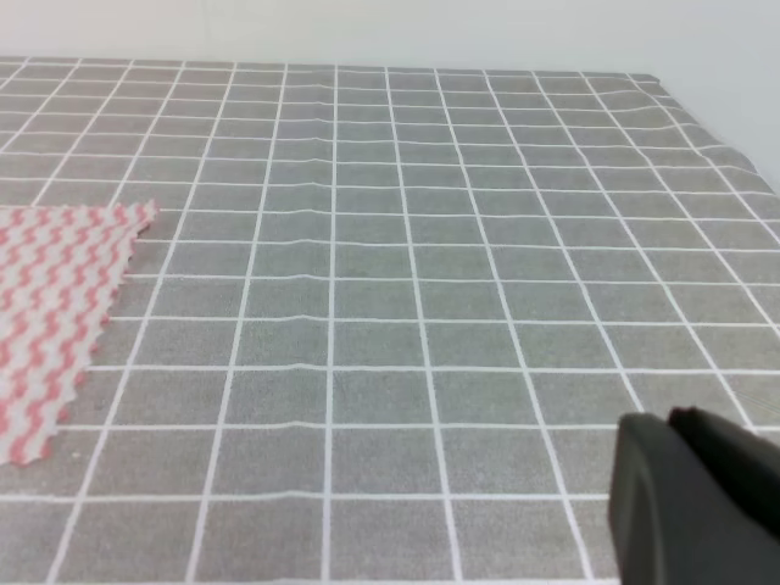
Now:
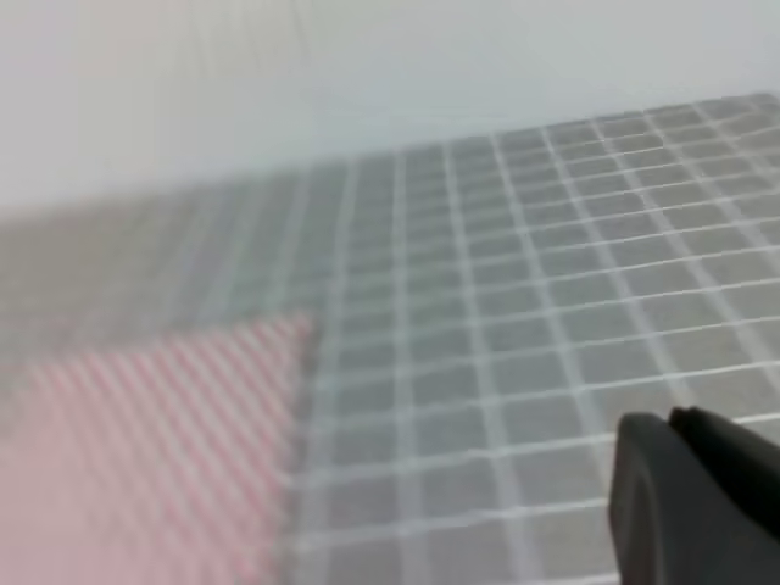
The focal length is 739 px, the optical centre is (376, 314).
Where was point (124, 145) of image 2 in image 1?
out of view
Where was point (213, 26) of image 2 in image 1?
out of view
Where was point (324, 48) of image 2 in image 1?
out of view
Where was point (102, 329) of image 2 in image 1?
out of view
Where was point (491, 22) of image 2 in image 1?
out of view
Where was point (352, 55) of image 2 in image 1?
out of view
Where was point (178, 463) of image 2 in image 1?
out of view
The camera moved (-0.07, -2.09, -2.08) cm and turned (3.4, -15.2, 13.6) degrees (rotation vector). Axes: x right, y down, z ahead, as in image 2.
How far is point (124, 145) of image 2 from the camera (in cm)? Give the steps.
Match in image 1: out of view, so can't triangulate
Estimated depth ≈ 71.9 cm
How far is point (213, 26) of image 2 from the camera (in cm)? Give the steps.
Match in image 1: out of view, so can't triangulate
Estimated depth ≈ 65.7 cm
